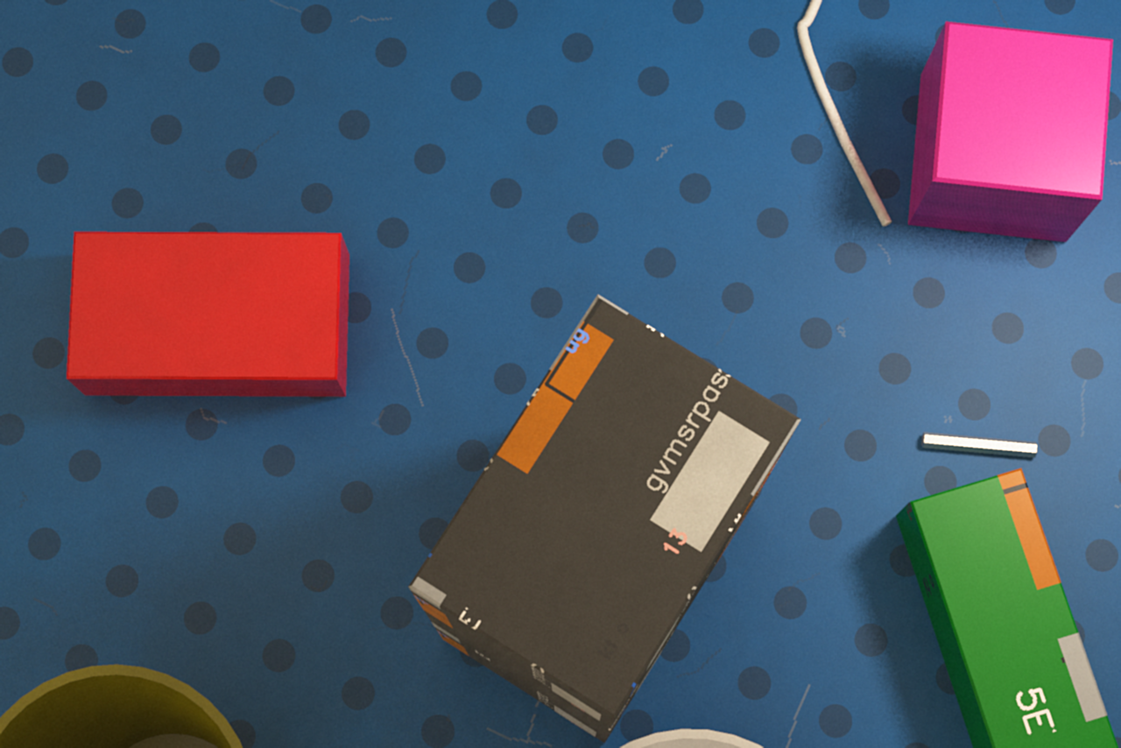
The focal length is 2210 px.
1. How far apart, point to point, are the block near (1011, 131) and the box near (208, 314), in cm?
27.8 centimeters
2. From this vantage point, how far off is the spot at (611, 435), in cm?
60.3 centimeters
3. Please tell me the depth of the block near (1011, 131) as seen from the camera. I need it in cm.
73.9 centimeters
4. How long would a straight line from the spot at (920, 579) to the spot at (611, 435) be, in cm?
19.6 centimeters
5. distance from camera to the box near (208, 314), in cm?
75.3 centimeters
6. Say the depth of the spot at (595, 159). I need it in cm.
79.6 centimeters
